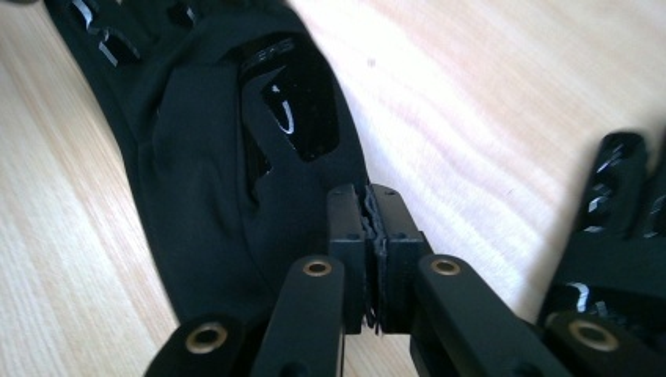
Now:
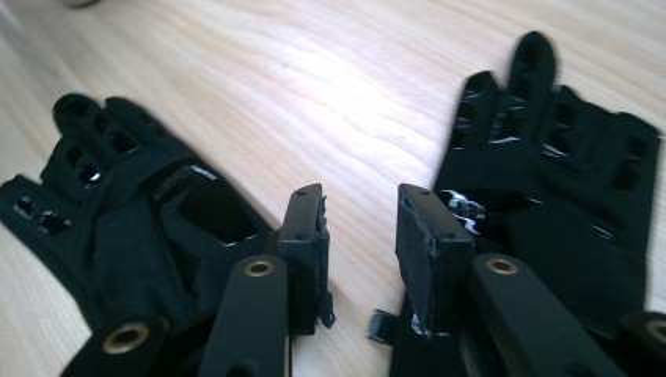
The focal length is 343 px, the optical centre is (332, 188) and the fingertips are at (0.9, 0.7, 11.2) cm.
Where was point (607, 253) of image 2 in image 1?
out of view
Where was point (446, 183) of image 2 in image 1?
[572, 271]
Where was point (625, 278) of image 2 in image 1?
out of view
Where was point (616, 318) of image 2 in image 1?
out of view
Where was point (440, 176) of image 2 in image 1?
[564, 261]
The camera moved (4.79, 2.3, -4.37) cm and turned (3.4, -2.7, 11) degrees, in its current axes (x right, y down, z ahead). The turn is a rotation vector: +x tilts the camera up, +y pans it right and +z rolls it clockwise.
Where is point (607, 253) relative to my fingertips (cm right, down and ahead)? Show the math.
In image 1: out of view, so can't triangulate
Estimated depth ≈ 14.4 cm
Right of the camera ≈ 11.7 cm
Down from the camera ≈ 2.8 cm
From the fingertips = (right, down, depth) − fingertips = (11.7, 2.8, 14.4) − (0.9, 0.7, 11.2) = (10.8, 2.1, 3.2) cm
Is that point where the fingertips would close? no
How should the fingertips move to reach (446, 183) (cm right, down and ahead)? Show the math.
In image 1: (572, 271)
Lens distortion: small
Without the rotation = (572, 271) rotated by (-3.4, 2.7, -11) degrees = (614, 245)
Disparity in x = 614 − 446 = 168 px
Pixels from centre = 614 − 332 = 282 px
Depth = (focal length × move right − pixels from centre × move ahead) / disparity = (343 × 4.79 − 282 × (-4.37)) / 168 = (1642.97 − (-1232.34)) / 168 = 2875.31 / 168 = 17.1 cm
Right of the camera = (x − centre x) × depth / focal length = (446 − 332) × 17.1 / 343 = 5.7 cm
Down from the camera = (y − centre y) × depth / focal length = (183 − 188) × 17.1 / 343 = -0.2 cm
From the fingertips = (right, down, depth) − fingertips = (5.7, -0.2, 17.1) − (0.9, 0.7, 11.2) = (4.8, -0.9, 5.9) cm
Is that point where the fingertips would close? no
